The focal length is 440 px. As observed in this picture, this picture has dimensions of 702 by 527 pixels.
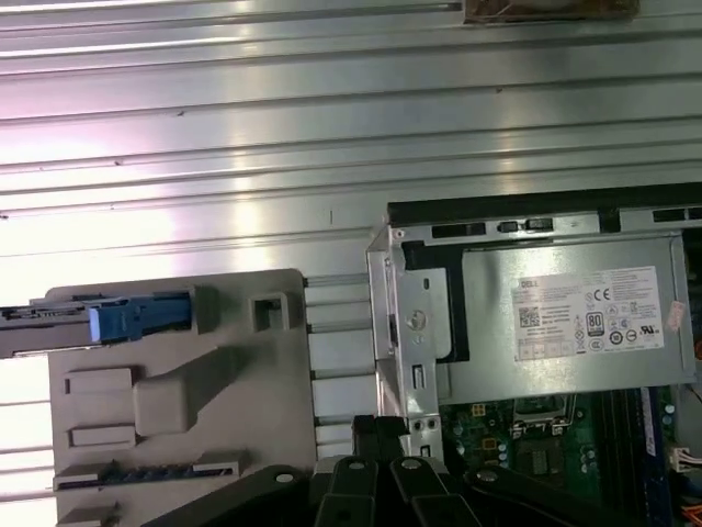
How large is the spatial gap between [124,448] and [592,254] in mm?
367

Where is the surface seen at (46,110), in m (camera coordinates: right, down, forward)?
(-0.267, -0.141, 0.379)

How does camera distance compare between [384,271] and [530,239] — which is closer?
[530,239]

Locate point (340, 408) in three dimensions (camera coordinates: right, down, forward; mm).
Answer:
(-7, 119, 371)

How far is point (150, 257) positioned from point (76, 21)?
0.729 feet

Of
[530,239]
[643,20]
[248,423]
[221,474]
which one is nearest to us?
[530,239]

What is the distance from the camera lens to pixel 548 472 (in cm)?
35.7

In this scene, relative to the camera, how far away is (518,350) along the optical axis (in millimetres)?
220

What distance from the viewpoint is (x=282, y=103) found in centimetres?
38.2

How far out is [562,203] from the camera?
21.1 centimetres

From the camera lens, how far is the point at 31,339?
0.216 meters

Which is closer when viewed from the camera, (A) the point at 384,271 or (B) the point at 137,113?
(A) the point at 384,271

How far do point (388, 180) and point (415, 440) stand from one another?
0.782ft

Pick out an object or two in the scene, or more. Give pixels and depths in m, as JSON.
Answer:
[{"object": "disk", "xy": [66, 318], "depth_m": 0.217}]

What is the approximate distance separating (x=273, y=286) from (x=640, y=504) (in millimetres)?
352

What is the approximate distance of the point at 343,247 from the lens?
1.236 feet

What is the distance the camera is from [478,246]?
21.8 centimetres

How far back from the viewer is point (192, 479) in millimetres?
335
